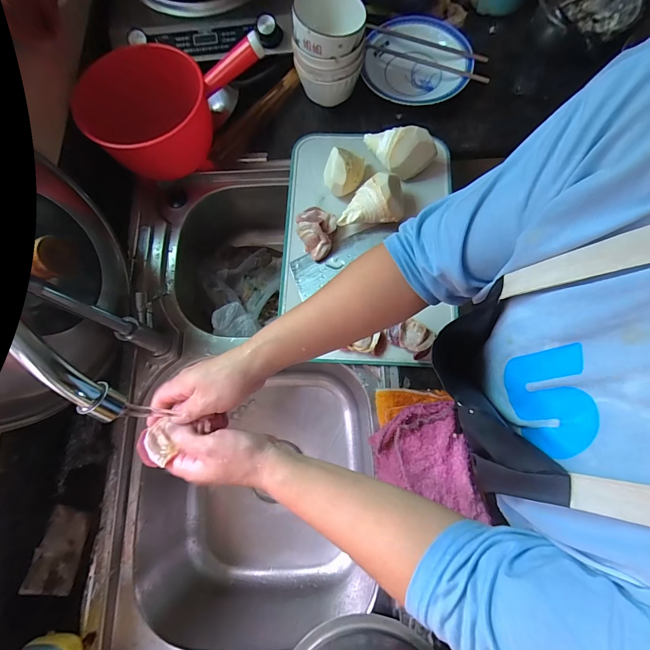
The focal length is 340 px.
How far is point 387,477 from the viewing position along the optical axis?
46.4 cm

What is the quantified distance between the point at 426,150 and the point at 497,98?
231 mm

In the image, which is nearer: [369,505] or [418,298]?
[369,505]

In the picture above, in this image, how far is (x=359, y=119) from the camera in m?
0.650

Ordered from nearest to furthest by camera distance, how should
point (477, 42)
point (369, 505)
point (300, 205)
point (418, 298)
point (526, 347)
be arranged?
1. point (526, 347)
2. point (369, 505)
3. point (418, 298)
4. point (300, 205)
5. point (477, 42)

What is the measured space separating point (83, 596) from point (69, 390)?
41.9cm

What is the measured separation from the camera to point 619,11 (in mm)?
623

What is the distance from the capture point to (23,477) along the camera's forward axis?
1.422 ft

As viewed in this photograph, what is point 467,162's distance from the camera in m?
0.636

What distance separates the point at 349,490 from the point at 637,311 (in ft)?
0.828

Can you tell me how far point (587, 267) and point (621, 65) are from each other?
0.108 meters

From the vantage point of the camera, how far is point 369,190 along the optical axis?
508 millimetres

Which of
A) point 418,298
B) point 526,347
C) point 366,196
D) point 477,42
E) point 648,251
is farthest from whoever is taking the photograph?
point 477,42

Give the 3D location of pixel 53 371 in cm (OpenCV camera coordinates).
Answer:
(-17.6, 3.0, 21.9)

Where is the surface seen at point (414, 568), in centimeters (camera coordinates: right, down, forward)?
(6.9, 18.8, 26.0)

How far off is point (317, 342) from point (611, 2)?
2.863ft

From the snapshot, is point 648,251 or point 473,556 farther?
point 473,556

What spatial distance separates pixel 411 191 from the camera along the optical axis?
0.581 meters

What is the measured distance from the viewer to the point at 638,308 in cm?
18.4

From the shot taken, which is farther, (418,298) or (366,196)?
(366,196)

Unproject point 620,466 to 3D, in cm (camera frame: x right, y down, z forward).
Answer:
(16.7, 8.0, 19.1)

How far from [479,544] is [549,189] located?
26.6 cm

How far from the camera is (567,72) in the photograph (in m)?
0.618
